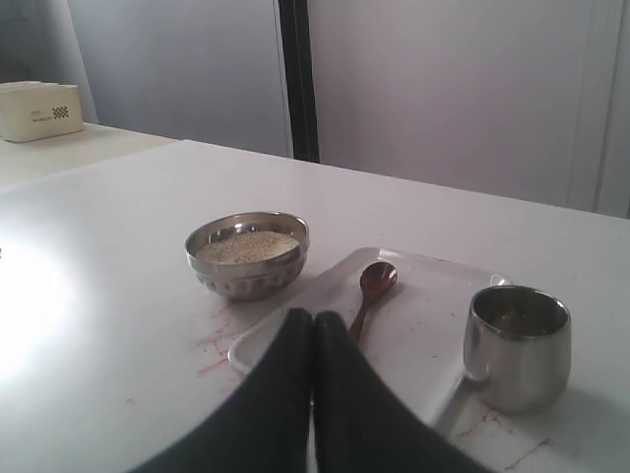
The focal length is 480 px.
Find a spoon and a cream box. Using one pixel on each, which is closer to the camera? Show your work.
Spoon: pixel (375, 280), depth ≈ 54.5 cm
Cream box: pixel (39, 111), depth ≈ 158.9 cm
Comparison: 54.5 < 158.9
Closer to the camera: spoon
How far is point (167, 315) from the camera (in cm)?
54.0
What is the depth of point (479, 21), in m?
1.069
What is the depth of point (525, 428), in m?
0.358
